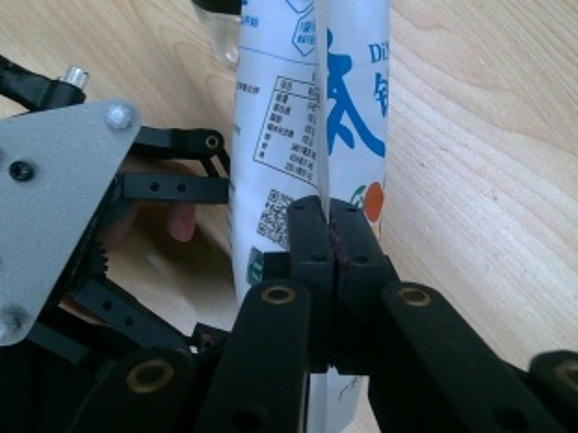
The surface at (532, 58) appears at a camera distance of 247 mm.
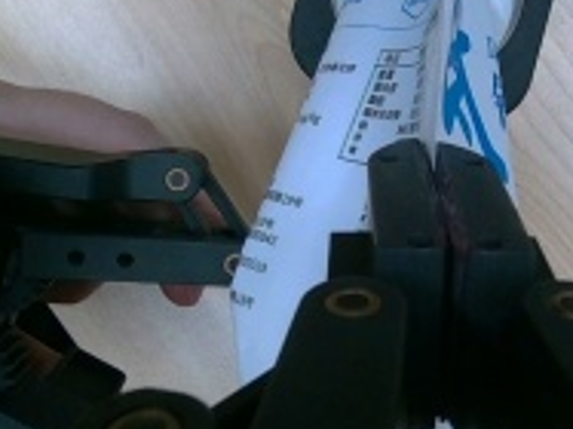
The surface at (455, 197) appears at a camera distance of 88 mm.
